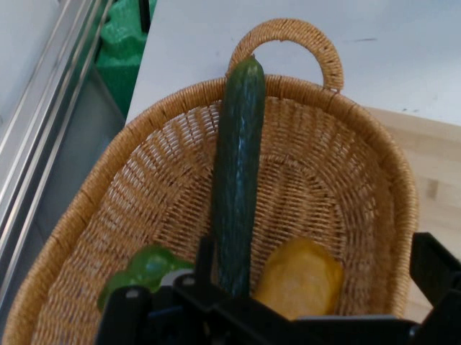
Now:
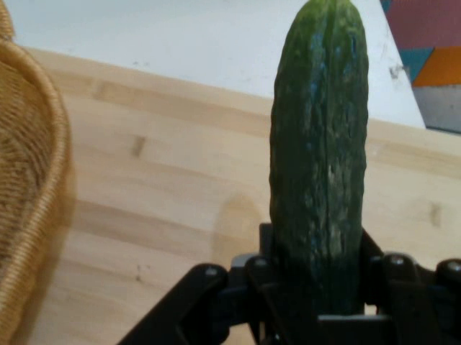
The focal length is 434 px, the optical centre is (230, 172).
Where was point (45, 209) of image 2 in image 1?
[412, 245]
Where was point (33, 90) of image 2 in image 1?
[353, 136]
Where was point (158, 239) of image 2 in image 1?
out of view
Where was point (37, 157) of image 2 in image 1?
[344, 195]
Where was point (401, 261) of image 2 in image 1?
on the gripper
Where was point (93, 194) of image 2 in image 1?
hidden
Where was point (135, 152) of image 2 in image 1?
[430, 194]
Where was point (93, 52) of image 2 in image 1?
[362, 100]
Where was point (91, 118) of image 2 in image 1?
hidden
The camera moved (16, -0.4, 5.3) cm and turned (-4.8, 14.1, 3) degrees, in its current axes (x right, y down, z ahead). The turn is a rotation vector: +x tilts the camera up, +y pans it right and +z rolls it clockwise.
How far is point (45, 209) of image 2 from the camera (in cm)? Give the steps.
Match in image 1: (412, 245)
Lens distortion: small
With the camera's turn undone = (412, 245) rotated by (4.8, -14.1, -3) degrees = (297, 198)
Shift in x = 297 − 45 = 252 px
Pixels from centre = 297 − 230 = 67 px
Depth = (focal length × move right − pixels from centre × move ahead) ÷ shift = (434 × 16 − 67 × 5.3) ÷ 252 = (6944 − 355.1) ÷ 252 = 6588.9 ÷ 252 = 26.1 cm
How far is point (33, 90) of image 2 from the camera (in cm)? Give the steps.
Match in image 1: (353, 136)
Lens distortion: small
With the camera's turn undone = (353, 136) rotated by (4.8, -14.1, -3) degrees = (241, 97)
Shift in x = 241 − 33 = 208 px
Pixels from centre = 241 − 230 = 11 px
Depth = (focal length × move right − pixels from centre × move ahead) ÷ shift = (434 × 16 − 11 × 5.3) ÷ 208 = (6944 − 58.3) ÷ 208 = 6885.7 ÷ 208 = 33.1 cm
